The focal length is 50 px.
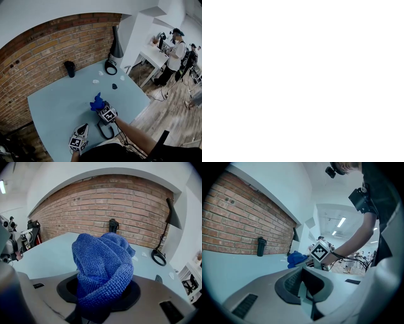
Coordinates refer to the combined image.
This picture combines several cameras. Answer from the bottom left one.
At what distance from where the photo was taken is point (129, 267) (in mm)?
57

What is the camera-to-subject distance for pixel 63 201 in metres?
0.571

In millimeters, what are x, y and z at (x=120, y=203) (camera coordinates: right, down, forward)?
(181, -367, 418)

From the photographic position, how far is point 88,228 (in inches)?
24.55

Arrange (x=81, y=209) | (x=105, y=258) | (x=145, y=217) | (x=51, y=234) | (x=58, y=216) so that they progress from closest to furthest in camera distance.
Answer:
(x=105, y=258) < (x=145, y=217) < (x=81, y=209) < (x=58, y=216) < (x=51, y=234)

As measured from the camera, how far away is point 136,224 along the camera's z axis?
1.476 ft

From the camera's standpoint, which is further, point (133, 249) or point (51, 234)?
point (51, 234)

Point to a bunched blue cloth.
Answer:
(102, 266)

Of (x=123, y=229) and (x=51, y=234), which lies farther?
(x=51, y=234)

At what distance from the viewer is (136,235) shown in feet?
1.592

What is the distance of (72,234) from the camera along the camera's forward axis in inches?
25.44

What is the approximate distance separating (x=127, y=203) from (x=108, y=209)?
191 millimetres

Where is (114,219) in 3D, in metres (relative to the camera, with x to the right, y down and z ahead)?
(0.125, -0.219, 0.462)

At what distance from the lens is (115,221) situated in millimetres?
447

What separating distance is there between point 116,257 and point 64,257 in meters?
0.340

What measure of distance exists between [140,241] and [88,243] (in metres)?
0.607

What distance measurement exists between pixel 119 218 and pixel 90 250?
517 mm

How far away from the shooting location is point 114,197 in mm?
408
